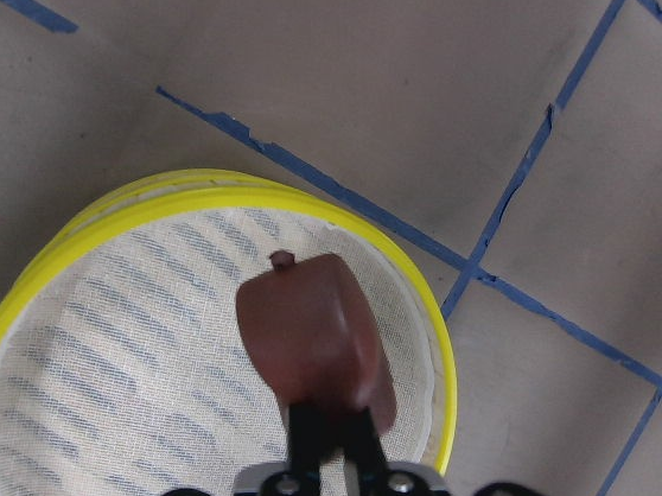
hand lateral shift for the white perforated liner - 8.9 centimetres to the left.
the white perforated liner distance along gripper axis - 9.6 centimetres.
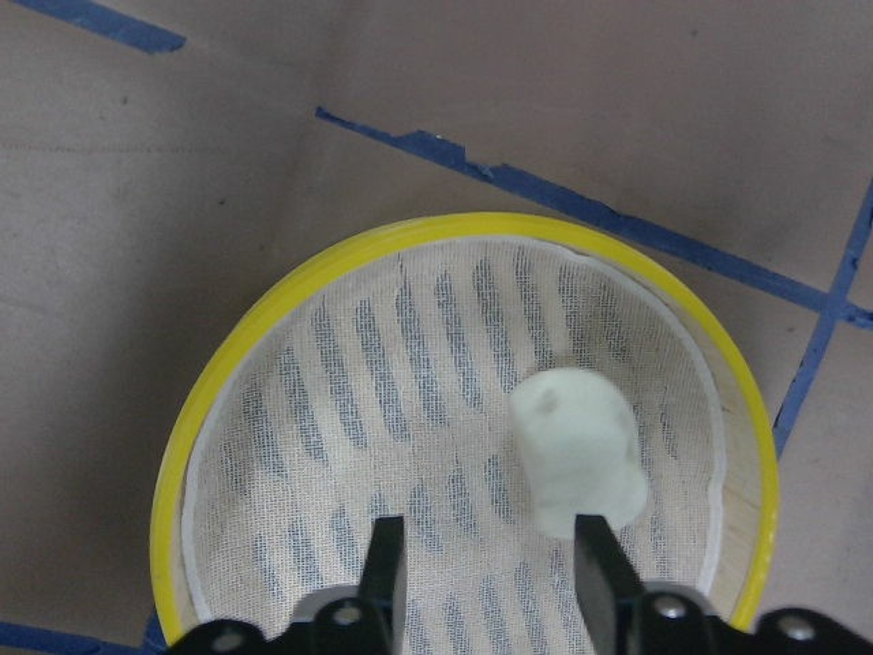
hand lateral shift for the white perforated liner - 4.3 centimetres to the left.
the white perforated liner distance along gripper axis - 8.5 centimetres.
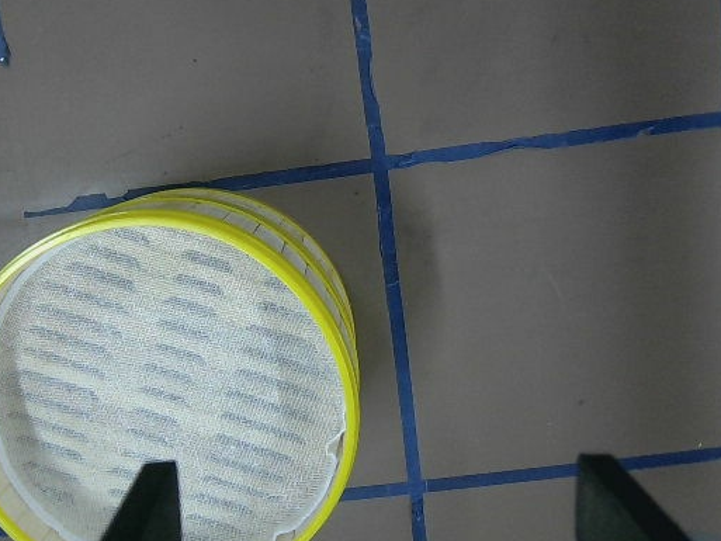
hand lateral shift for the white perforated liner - 11.6 centimetres to the left.
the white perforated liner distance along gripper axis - 21.7 centimetres.
